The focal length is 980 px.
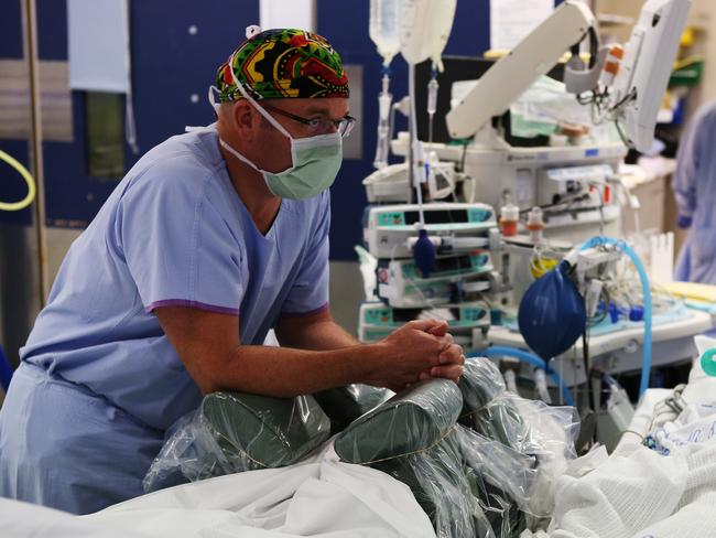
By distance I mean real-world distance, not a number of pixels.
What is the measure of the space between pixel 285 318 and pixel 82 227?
8.88 ft

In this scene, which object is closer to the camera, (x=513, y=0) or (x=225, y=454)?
(x=225, y=454)

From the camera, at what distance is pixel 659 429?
1.90 meters

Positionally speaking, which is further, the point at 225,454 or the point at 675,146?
the point at 675,146

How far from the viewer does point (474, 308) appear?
2875mm

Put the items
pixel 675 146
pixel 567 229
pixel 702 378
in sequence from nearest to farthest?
pixel 702 378, pixel 567 229, pixel 675 146

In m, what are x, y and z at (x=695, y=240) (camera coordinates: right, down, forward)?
(1.50, -0.13, 4.37)

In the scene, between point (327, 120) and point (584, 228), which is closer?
point (327, 120)

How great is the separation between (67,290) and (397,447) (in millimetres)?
781

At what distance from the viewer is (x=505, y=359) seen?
2.88 metres

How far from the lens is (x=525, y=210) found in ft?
10.3

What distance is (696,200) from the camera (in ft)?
14.5

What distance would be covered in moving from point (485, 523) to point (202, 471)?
0.47 meters

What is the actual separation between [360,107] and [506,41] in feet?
2.25

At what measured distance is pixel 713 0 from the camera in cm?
610

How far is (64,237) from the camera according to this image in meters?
4.59

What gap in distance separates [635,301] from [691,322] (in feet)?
0.59

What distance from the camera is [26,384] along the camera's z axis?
1.88 metres

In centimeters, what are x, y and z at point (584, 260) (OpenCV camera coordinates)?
(59, -2, 258)

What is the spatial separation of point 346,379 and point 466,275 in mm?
1294

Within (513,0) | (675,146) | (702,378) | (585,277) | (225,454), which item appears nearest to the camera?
(225,454)

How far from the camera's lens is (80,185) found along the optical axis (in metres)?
4.55

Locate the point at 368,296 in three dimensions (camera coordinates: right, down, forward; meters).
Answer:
(0.03, 0.09, 3.28)
